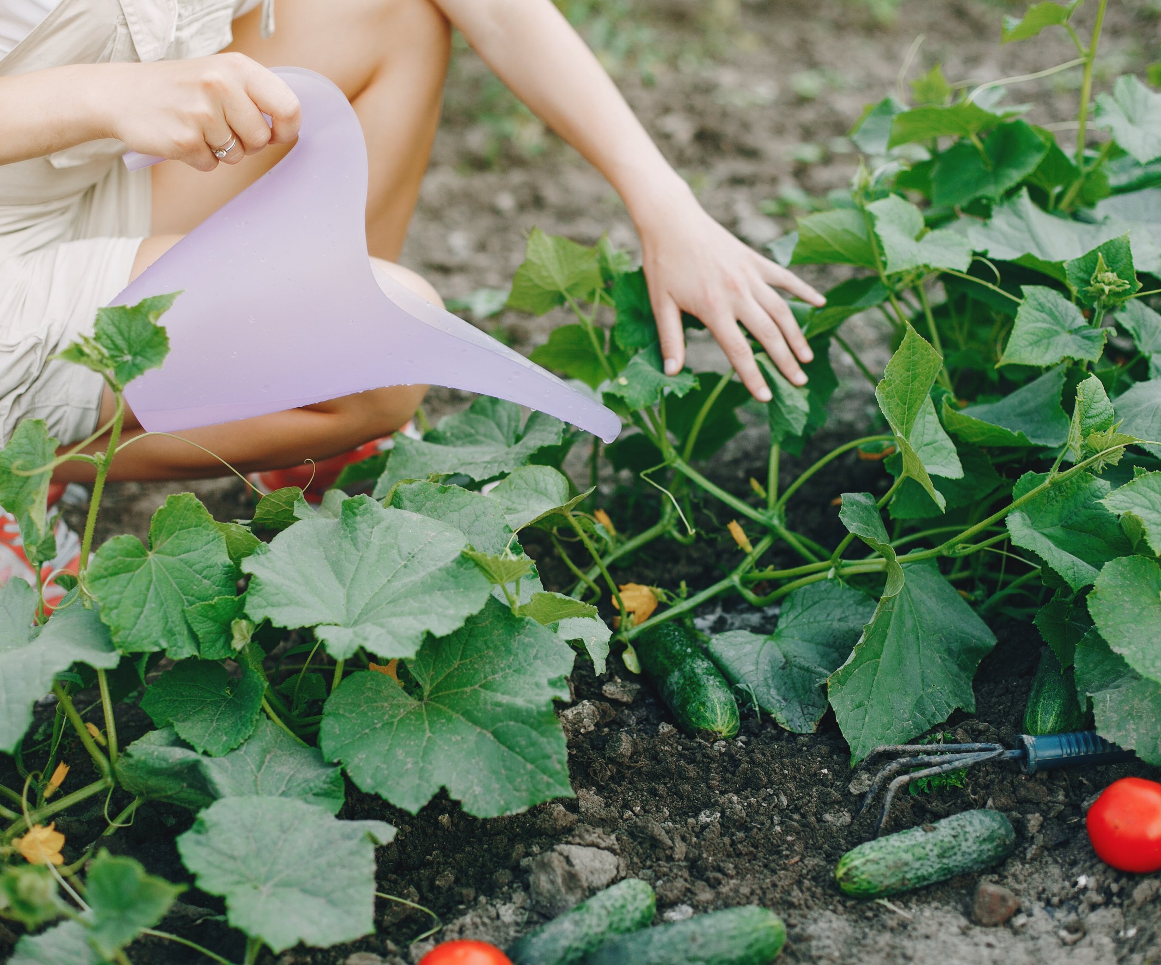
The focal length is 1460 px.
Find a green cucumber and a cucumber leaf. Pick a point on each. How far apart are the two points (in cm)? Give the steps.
Green cucumber: at (925, 854), depth ≈ 95.7 cm
Cucumber leaf: at (461, 719), depth ≈ 94.8 cm
Gap in the image plane ≈ 31.7 cm
Depth gap = 95.7 - 94.8 = 0.9 cm
Total distance = √(gap in the image plane² + depth gap²) = √(31.7² + 0.9²) = 31.7 cm
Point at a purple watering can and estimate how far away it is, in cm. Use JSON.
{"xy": [311, 301], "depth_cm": 107.2}
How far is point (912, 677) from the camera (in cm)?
105.2
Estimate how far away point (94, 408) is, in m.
1.15
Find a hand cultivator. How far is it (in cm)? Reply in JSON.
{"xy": [980, 754], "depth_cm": 101.6}
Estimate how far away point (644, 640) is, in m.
1.16
